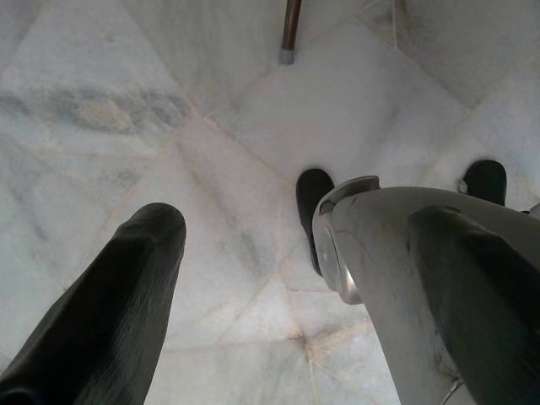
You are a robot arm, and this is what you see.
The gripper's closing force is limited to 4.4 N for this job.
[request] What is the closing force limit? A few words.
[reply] 4.4 N
[request] is the spot at pixel (128,24) behind the spot at pixel (337,242) depth-wise
[reply] Yes.
[request] Please tell me the depth of the floor seen at (126,101) as seen from the camera. Measure in mm.
[reply] 563
[request] How far away from the viewer does the spot at pixel (414,62) sit (mm)?
[reply] 548
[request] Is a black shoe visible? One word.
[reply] Yes
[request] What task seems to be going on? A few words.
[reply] Unclear; no object is being handled
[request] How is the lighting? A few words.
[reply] Dim and soft
[request] Camera-to-spot at pixel (15,149) range (mm)?
[reply] 582
